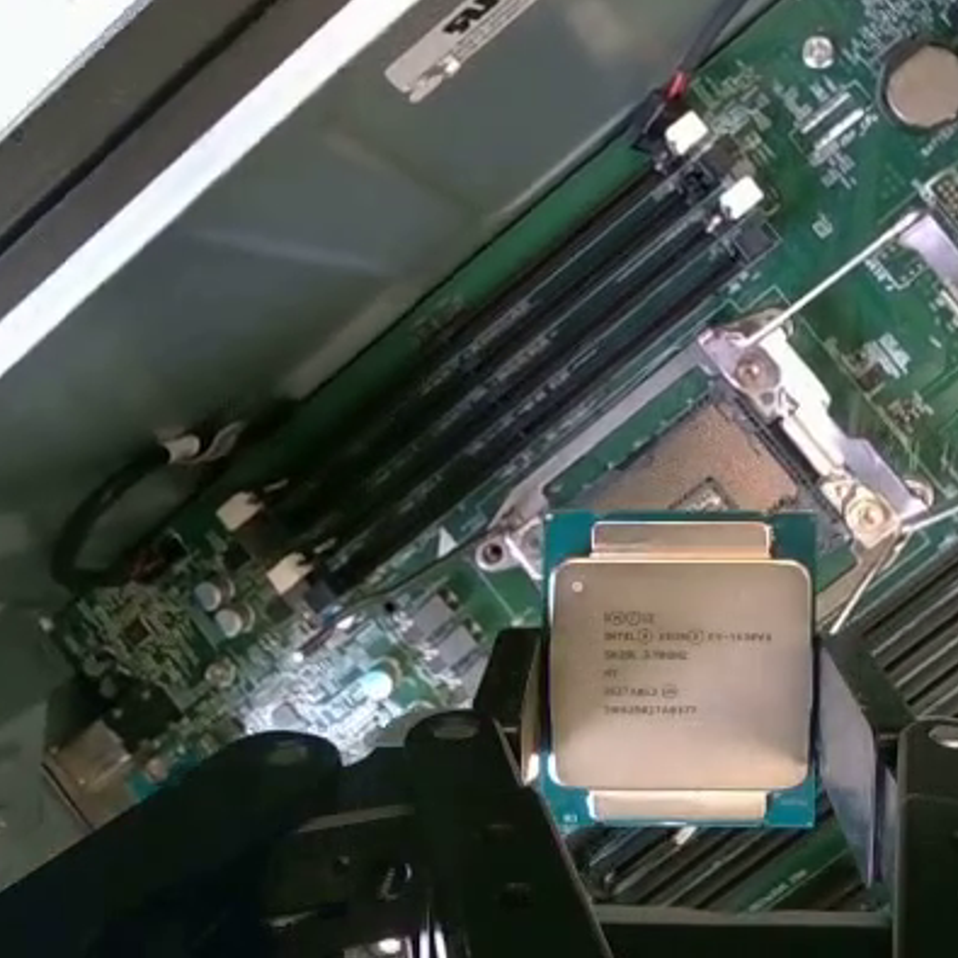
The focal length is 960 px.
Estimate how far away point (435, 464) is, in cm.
25.7
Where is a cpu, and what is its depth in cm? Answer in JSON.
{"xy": [675, 680], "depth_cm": 13.9}
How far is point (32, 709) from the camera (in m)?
0.217
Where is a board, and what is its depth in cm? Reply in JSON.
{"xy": [852, 134], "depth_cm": 24.4}
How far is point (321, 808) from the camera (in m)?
0.095
